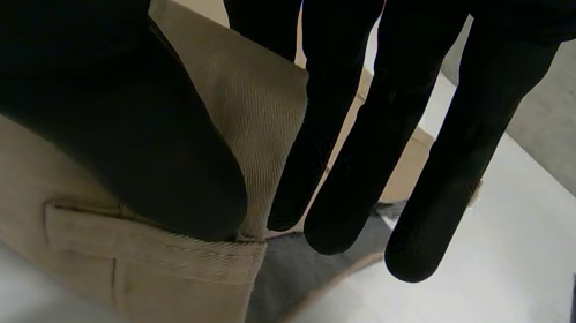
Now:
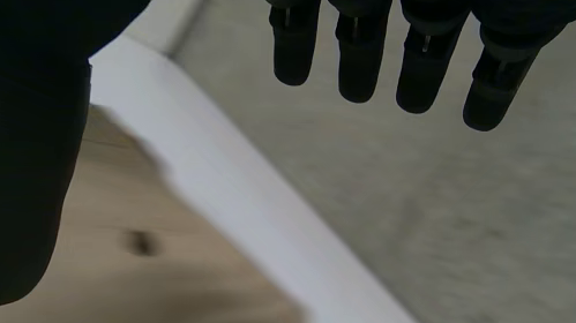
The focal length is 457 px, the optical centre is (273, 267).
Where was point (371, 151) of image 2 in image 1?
out of view
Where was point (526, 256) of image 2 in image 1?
out of view
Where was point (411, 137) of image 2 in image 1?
out of view
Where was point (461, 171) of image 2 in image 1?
out of view
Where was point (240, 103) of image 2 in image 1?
out of view
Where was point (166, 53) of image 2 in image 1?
out of view
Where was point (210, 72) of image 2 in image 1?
out of view
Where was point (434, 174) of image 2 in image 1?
out of view
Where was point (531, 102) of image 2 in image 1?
out of view
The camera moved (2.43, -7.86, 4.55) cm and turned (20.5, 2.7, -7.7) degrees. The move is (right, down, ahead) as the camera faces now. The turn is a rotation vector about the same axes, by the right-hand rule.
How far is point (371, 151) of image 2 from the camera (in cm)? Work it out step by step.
Same point in image 1: out of view, so can't triangulate
Depth ≈ 71.2 cm
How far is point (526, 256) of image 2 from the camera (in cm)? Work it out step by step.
Same point in image 1: out of view, so can't triangulate
Depth ≈ 59.8 cm
